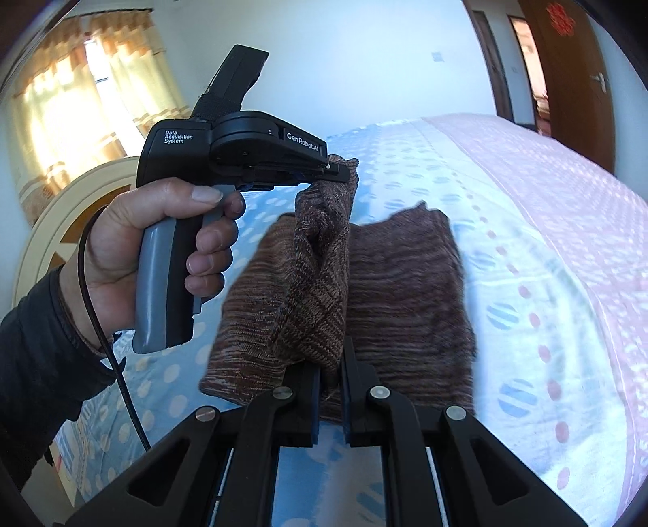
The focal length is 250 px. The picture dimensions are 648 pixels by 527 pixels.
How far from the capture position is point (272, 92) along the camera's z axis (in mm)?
1612

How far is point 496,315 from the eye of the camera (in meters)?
0.156

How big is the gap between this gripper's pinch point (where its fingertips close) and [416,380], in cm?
6.3

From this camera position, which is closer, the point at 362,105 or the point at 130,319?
the point at 130,319

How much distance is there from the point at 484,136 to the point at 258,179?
2.125ft

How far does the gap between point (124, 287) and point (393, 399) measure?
0.163 metres

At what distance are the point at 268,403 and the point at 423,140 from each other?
0.728 meters

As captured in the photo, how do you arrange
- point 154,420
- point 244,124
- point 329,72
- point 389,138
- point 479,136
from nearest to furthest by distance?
1. point 244,124
2. point 154,420
3. point 479,136
4. point 389,138
5. point 329,72

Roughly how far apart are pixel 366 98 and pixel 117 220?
204.5cm

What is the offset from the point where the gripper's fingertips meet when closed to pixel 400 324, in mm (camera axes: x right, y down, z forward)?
(53, -3, 45)

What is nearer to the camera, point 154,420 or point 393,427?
point 393,427

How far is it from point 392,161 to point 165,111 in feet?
5.688

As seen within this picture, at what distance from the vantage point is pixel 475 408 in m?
0.116

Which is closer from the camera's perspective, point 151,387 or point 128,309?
point 128,309

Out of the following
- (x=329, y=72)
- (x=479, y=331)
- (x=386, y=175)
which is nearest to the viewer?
(x=479, y=331)

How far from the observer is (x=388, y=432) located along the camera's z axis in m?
0.060

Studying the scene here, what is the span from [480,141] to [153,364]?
0.794m

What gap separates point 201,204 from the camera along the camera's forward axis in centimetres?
12.2

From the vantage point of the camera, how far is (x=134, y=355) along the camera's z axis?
11.10 inches

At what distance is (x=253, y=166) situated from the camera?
5.80 inches

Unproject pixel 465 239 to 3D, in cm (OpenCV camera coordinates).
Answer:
(14.8, -4.1, 23.1)

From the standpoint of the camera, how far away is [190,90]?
1443 mm

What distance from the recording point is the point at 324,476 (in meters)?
0.116

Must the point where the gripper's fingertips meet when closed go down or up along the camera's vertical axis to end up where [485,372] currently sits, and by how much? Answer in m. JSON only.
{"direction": "down", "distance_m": 0.025}

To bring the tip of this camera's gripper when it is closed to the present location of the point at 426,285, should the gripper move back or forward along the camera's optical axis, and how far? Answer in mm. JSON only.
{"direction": "forward", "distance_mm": 63}

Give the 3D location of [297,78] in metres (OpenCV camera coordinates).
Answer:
(-0.229, -1.596, 1.503)

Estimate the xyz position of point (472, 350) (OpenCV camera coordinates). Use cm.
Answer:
(9.7, 4.7, 13.9)
